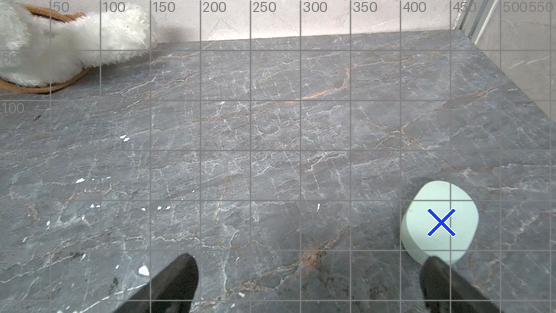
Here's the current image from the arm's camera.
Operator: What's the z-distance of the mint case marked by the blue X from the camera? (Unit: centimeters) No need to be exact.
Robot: 16 centimetres
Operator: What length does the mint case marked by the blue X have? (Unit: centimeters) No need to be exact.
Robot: 6 centimetres
